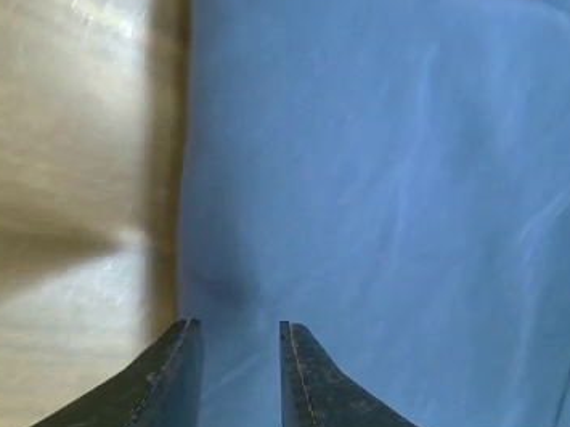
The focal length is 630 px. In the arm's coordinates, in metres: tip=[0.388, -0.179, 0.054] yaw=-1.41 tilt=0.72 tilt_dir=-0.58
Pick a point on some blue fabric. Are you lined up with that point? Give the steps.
Blue fabric: pixel (455, 172)
Spot straight below the gripper: (184, 287)
Offset right in the image ≈ 0.098 m
Offset up in the image ≈ 0.022 m
Image right, in the arm's axes = (cos(yaw), sin(yaw)) = (cos(-1.41), sin(-1.41)) = (0.160, -0.987)
Image up, in the arm's axes = (-sin(yaw), cos(yaw)) = (0.987, 0.160)
Move = offset right · image right + offset up · image up = 0.098 · (0.160, -0.987) + 0.022 · (0.987, 0.160) = (0.037, -0.093) m
Target = tip + move = (0.388, -0.179) + (0.037, -0.093) = (0.425, -0.272) m
Distance to move = √(0.037² + (-0.093)²) = 0.100 m
Lined up (within 0.02 m)? 0.100 ≥ 0.02, so no
